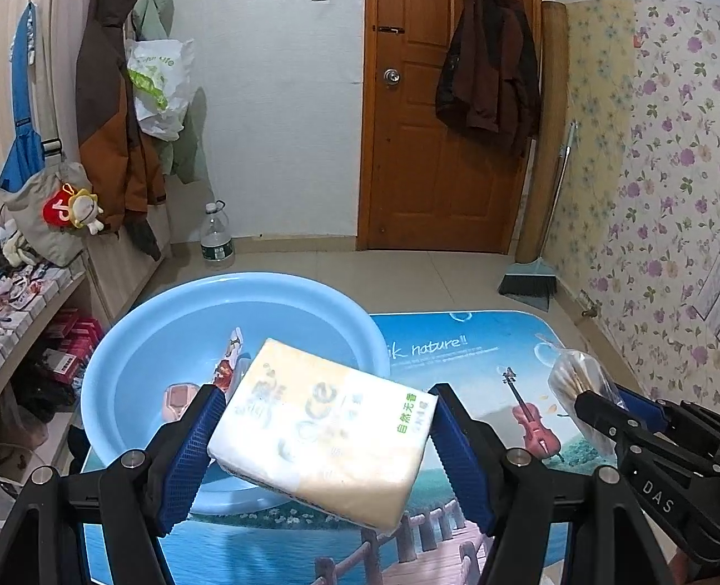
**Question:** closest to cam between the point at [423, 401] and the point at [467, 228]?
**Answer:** The point at [423, 401].

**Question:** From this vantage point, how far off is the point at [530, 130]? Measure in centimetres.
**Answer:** Estimated at 135.8 cm.

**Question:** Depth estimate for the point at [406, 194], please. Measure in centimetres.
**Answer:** Close to 165.2 cm.

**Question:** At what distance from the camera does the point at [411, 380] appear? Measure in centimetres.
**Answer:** I'd say 37.3 cm.

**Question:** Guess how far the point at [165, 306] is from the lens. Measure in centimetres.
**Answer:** It's roughly 31.1 cm from the lens.

